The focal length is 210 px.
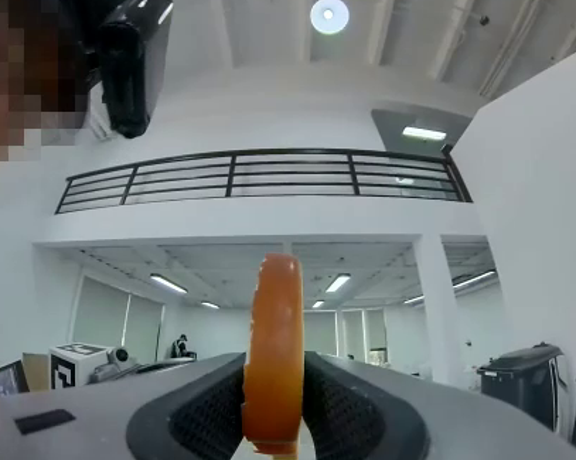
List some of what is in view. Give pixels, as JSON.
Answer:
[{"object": "bread", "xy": [278, 343]}]

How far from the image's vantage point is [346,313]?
23.935 ft

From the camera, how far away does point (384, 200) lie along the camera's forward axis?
226.1 centimetres

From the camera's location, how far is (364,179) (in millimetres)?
2675

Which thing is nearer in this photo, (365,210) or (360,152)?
(365,210)

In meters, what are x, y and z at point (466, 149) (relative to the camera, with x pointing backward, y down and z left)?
(-2.402, -1.143, -2.427)

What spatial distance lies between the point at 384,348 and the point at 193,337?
6820mm

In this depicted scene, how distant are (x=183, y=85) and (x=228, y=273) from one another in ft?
12.729

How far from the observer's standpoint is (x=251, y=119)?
10.839ft

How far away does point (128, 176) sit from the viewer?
2649 mm

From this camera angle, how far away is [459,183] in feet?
8.574

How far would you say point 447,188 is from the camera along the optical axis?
265.4 centimetres

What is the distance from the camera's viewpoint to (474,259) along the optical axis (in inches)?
139.69

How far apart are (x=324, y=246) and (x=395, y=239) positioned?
41.07 inches

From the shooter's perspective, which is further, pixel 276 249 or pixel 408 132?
pixel 408 132

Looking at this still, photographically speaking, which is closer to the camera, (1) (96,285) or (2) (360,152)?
(2) (360,152)

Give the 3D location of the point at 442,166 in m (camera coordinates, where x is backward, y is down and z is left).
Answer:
(-2.893, -1.017, -2.373)

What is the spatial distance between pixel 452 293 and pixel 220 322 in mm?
6862
